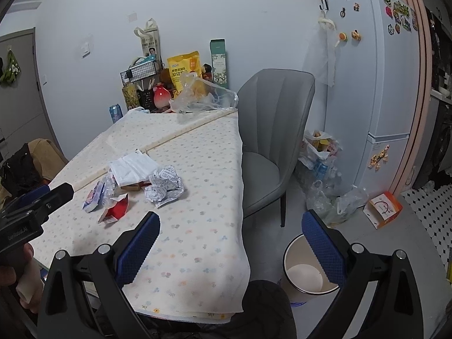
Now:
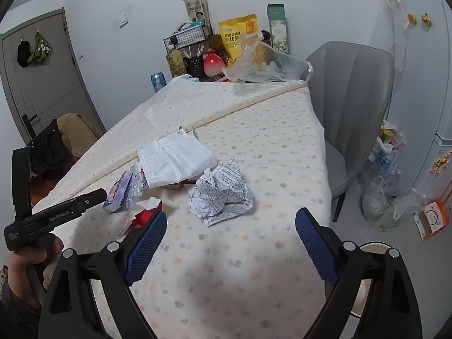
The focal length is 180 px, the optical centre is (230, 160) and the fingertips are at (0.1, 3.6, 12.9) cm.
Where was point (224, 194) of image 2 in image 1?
[165, 182]
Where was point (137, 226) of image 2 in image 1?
[111, 217]
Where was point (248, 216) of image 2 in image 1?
[183, 200]
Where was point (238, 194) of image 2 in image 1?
[174, 183]
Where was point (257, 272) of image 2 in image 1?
[189, 229]
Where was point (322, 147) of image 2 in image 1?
[238, 155]
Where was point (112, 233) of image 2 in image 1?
[92, 225]
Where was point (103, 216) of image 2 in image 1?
[83, 215]
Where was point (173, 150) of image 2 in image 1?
[133, 163]
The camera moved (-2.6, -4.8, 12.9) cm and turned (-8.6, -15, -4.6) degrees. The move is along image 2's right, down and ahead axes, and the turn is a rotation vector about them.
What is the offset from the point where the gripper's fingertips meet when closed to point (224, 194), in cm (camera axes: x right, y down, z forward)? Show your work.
In image 1: (165, 182)
Lens distortion: small
With the camera's turn undone = (165, 182) rotated by (8.6, 15, 4.6) degrees = (215, 151)
Shift in y = 151 - 194 = -43 px
Pixels from centre = 151 - 160 = -9 px
Depth = (focal length · move down - pixels from centre · move ahead) / shift = (180 · (-4.8) - (-9) · 12.9) / (-43) = (-864 - (-116.1)) / (-43) = -747.9 / (-43) = 17.4 cm
Right of the camera = (x - centre x) · depth / focal length = (224 - 230) · 17.4 / 180 = -0.6 cm
Down from the camera = (y - centre y) · depth / focal length = (194 - 160) · 17.4 / 180 = 3.3 cm
Offset = (right, down, depth) - fingertips = (-0.6, 3.3, 17.4) - (0.1, 3.6, 12.9) = (-0.7, -0.3, 4.5) cm
Between the fingers? no
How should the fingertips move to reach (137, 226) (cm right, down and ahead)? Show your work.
In image 1: (111, 217)
Lens distortion: noticeable, but triangulation still works here
With the camera's turn undone = (111, 217) rotated by (8.6, 15, 4.6) degrees = (170, 177)
Shift in y = 177 - 226 = -49 px
Pixels from centre = 177 - 160 = 17 px
Depth = (focal length · move down - pixels from centre · move ahead) / shift = (180 · (-4.8) - 17 · 12.9) / (-49) = (-864 - 219.3) / (-49) = -1083.3 / (-49) = 22.1 cm
Right of the camera ≈ -13.4 cm
Down from the camera ≈ 9.5 cm
Offset = (right, down, depth) - fingertips = (-13.4, 9.5, 22.1) - (0.1, 3.6, 12.9) = (-13.5, 5.9, 9.2) cm
Between the fingers? no
